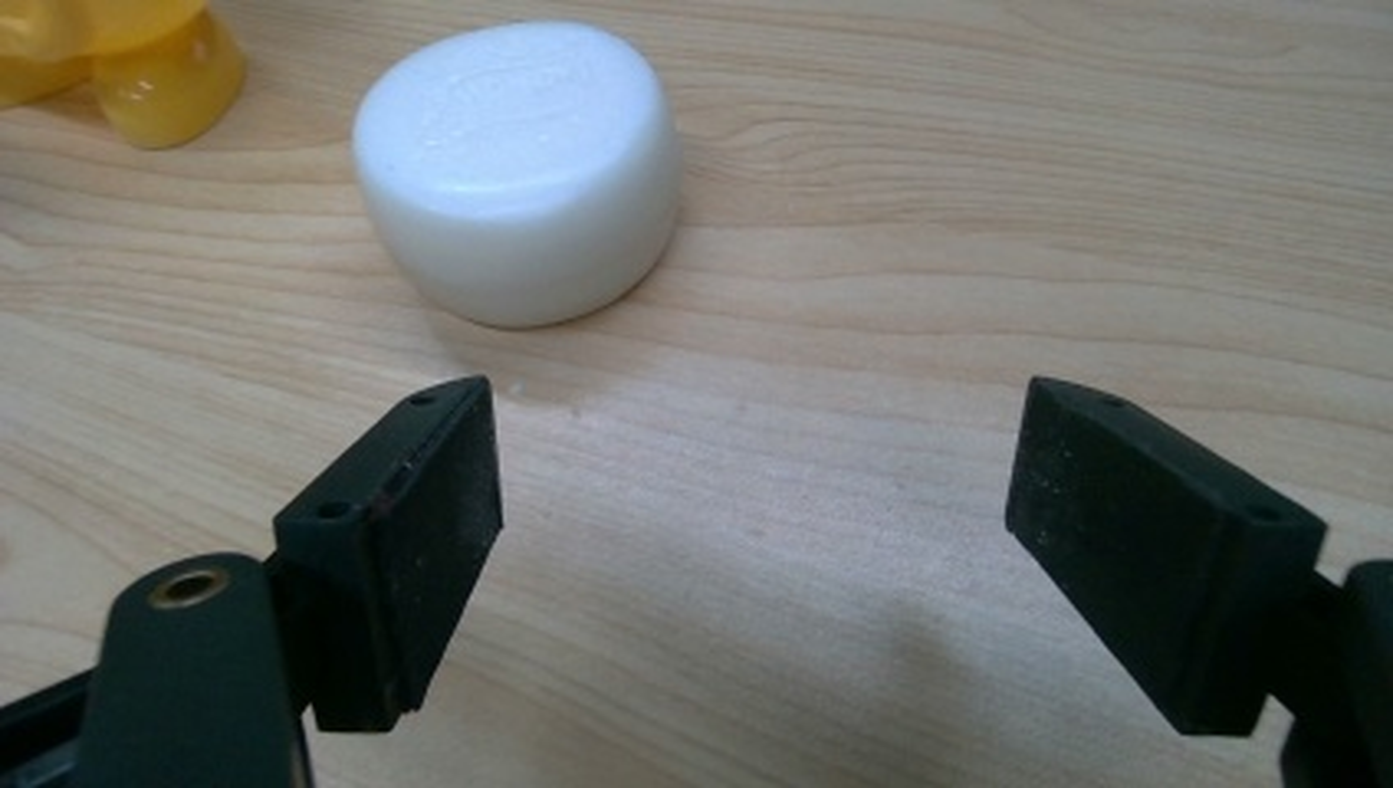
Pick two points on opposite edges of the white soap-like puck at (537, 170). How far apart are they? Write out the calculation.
True size ≈ 6.1 cm
Opposite edges: (374, 217), (674, 131)
Size in the image = √((674 − 374)² + (217 − 131)²) = 312 px
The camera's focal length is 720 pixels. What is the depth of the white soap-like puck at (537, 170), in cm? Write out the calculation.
Depth = focal length × true size / size in the image = 720 × 6.1 / 312 = 14.1 cm
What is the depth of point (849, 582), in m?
0.125
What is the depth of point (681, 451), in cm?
13.9
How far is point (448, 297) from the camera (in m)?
0.146
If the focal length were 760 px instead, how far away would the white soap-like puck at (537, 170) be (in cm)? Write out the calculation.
Depth = focal length × true size / size in the image = 760 × 6.1 / 312 = 14.9 cm
